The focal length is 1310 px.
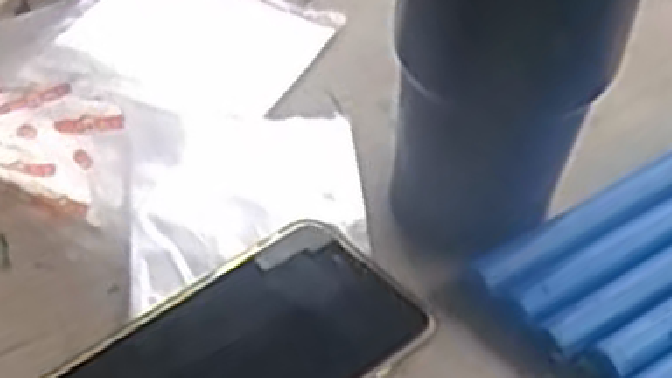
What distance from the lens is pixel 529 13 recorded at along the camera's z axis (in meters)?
0.472

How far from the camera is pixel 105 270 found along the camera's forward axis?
1.756 ft

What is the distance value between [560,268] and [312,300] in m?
0.105

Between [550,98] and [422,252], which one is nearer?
[550,98]

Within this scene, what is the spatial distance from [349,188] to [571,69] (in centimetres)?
12.6

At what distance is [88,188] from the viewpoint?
54.2 centimetres

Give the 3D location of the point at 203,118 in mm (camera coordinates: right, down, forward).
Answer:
(-60, -32, 588)

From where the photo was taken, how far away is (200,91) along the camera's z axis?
0.604 meters

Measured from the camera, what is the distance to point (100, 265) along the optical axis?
53.6 centimetres

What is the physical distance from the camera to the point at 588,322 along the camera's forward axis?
52.6cm

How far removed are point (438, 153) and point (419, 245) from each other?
0.147 feet

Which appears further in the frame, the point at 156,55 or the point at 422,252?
the point at 156,55

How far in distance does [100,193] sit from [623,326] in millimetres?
220

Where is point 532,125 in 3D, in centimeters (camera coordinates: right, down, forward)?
(7.5, -2.4, 51.1)

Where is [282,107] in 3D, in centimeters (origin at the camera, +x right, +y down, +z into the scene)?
(-2.5, -3.8, 61.2)

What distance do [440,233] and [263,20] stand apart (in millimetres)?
168

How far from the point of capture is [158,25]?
2.103 feet

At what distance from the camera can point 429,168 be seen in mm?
544

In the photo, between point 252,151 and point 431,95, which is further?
point 252,151

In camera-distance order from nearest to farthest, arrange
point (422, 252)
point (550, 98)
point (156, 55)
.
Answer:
point (550, 98) < point (422, 252) < point (156, 55)

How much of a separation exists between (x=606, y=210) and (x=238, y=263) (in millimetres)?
160

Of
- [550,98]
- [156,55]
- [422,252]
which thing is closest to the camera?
[550,98]

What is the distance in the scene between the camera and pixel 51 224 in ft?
1.805
